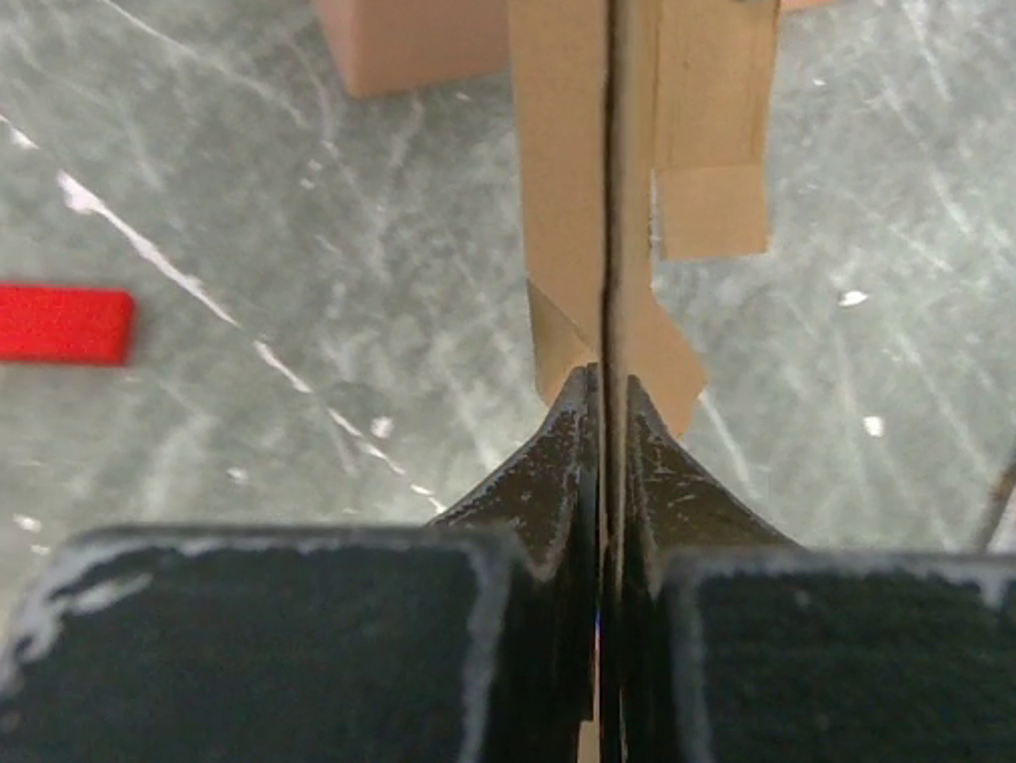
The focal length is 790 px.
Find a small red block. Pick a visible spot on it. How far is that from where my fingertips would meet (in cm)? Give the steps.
Where the fingertips would meet: pixel (624, 392), depth ≈ 14.9 cm
Small red block: pixel (27, 323), depth ≈ 29.9 cm
Ahead = object depth − fingertip depth = 29.9 − 14.9 = 15.0 cm
Right of the fingertips ≈ -22.8 cm
Down from the fingertips ≈ -0.7 cm
Distance = √(ahead² + right² + down²) = √(15.0² + (-22.8)² + (-0.7)²) = 27.3 cm
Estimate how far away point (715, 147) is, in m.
0.313
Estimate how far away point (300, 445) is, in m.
0.323
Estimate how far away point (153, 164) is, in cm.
35.0
